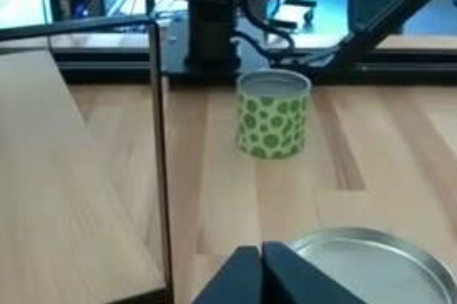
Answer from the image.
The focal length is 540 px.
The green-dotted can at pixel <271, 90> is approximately 6cm in width.
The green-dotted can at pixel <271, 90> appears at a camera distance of 46cm.
